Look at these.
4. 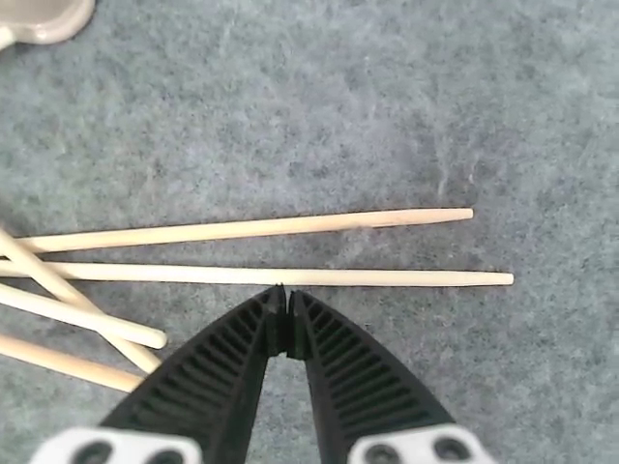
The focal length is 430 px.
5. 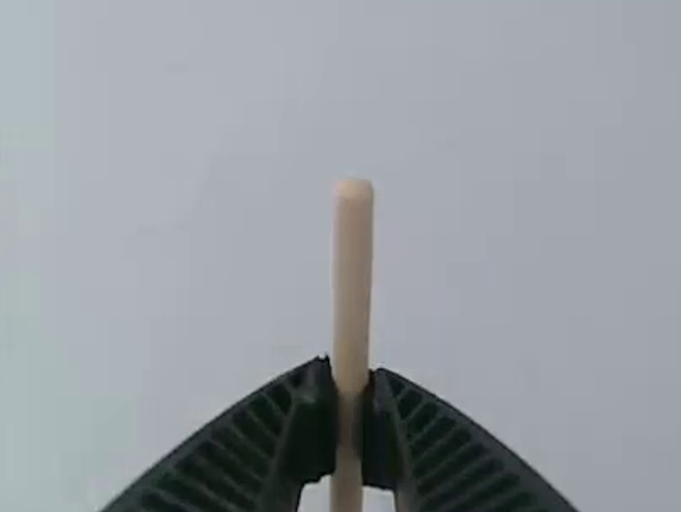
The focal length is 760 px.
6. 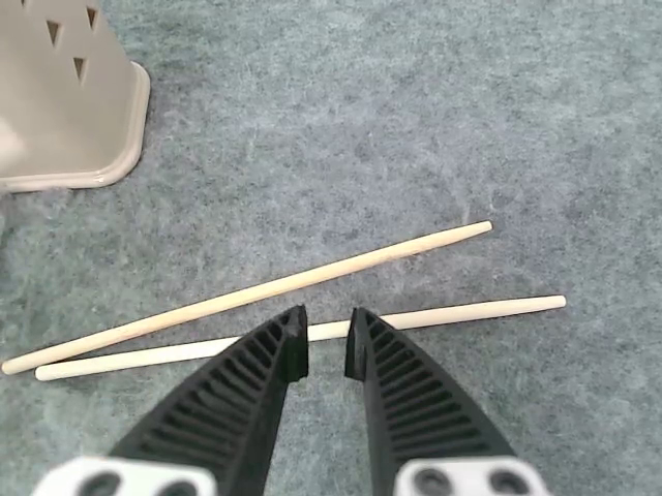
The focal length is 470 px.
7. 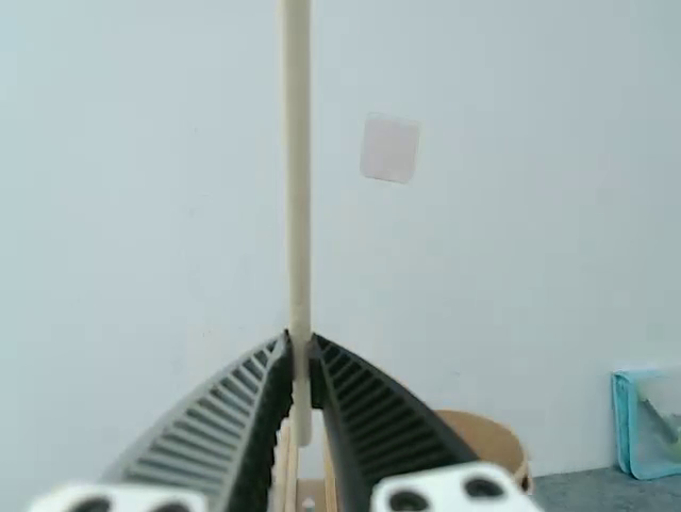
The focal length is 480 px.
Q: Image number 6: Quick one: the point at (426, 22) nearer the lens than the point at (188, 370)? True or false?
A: False.
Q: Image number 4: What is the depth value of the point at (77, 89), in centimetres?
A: 15.6
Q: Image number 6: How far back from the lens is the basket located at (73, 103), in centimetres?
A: 17.1
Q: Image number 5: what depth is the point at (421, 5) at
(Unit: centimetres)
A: 38.8
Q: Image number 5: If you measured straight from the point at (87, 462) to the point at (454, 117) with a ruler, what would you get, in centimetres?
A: 34.2
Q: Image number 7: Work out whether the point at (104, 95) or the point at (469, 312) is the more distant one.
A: point at (469, 312)
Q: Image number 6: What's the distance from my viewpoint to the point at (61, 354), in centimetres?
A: 17.4
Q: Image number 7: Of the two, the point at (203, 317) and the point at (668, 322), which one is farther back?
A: point at (668, 322)
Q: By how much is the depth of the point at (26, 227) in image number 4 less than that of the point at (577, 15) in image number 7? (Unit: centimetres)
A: 33.3
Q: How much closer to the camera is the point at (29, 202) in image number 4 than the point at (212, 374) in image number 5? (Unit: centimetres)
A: 32.8
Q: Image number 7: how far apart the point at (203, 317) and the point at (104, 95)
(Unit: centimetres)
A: 20.3
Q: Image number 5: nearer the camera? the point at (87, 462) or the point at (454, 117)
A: point at (454, 117)
